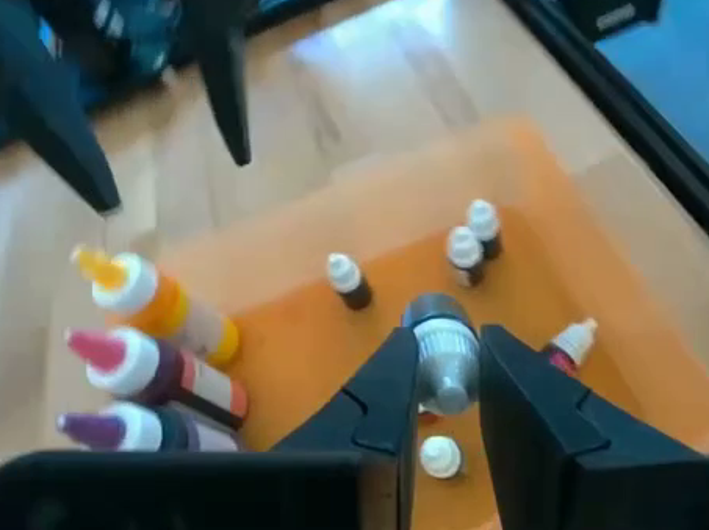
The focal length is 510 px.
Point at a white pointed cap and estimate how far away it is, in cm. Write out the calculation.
Pixel: (465, 255)
Opposite edges: (465, 227), (465, 268)
Apparent span = 268 − 227 = 41 px
Real span ≈ 2.2 cm
Depth = focal length × real span ÷ apparent span = 510 × 2.2 ÷ 41 = 27.4 cm
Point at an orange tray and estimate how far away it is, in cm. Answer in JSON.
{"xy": [382, 213], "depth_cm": 34.7}
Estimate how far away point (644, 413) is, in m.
0.24
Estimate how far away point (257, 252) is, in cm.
35.7
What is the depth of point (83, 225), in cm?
41.9
